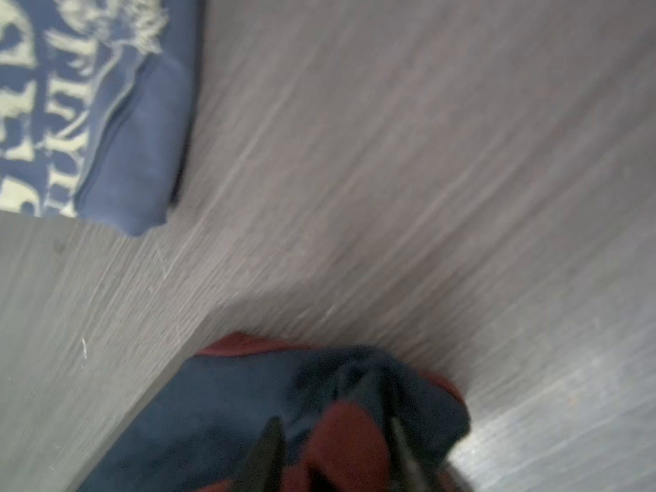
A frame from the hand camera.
Question: Relative to my fingertips, how far to the side is the cloth at (67,80)? Tell me briefly.
Answer: Just about 108 mm to the left.

Question: Tell me the up/down offset of the cloth at (67,80) relative to the end effector's line of sight in the wrist image. Tell me briefly.
Answer: 95 mm up relative to the gripper axis.

Question: Compute the distance along the gripper's forward axis from the finger tips to the cloth at (67,80). Tell me briefly.
Answer: Around 73 mm to go.

